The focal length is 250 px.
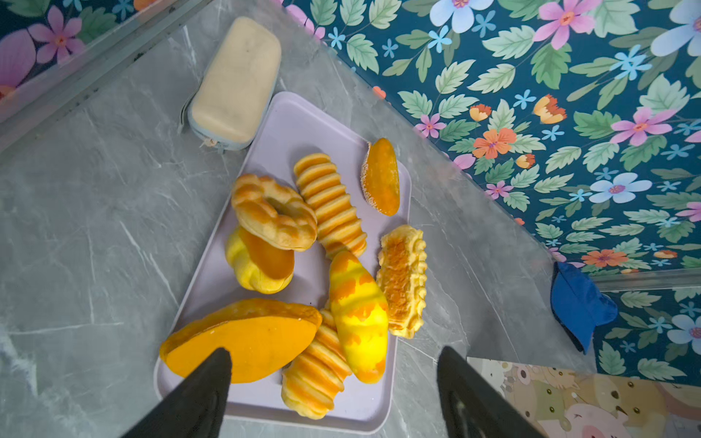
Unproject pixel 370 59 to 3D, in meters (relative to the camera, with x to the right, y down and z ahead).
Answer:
(0.066, -0.297, 0.478)

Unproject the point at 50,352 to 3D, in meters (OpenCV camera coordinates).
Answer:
(-0.228, 0.098, 0.195)

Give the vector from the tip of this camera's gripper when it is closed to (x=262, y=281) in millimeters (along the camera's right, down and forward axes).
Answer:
(-67, 0, 129)

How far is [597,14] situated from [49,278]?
691 mm

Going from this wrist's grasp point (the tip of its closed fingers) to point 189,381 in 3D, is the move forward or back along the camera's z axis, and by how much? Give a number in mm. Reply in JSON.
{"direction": "back", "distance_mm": 20}

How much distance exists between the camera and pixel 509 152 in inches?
20.85

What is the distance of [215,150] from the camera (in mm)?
303

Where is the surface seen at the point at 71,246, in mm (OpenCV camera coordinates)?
(-236, 20, 217)

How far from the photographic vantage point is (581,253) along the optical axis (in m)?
0.685

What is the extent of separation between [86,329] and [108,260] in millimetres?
56

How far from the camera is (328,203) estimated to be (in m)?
0.310

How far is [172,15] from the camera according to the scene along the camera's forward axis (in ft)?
1.116

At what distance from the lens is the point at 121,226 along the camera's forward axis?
23.8 cm

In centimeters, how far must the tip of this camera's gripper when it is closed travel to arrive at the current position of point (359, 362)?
16.5

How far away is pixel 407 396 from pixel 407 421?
0.027 metres

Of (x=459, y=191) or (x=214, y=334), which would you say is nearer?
(x=214, y=334)

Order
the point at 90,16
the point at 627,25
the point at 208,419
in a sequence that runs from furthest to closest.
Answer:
the point at 627,25 > the point at 90,16 > the point at 208,419

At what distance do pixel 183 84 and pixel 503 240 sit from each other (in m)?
0.678

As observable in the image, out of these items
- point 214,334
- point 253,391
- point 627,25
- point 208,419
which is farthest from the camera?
point 627,25

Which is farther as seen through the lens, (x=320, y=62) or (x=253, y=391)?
(x=320, y=62)

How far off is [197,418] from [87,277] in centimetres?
23.2

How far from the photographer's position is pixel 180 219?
26.4 centimetres

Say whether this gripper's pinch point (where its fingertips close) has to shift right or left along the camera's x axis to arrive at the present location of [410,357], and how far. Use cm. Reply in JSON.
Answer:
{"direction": "right", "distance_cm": 11.0}

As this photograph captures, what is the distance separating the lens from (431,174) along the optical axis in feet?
1.666

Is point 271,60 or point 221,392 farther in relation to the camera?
point 271,60

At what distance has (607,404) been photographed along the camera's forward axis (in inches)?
10.26

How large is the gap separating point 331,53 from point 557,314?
0.753m
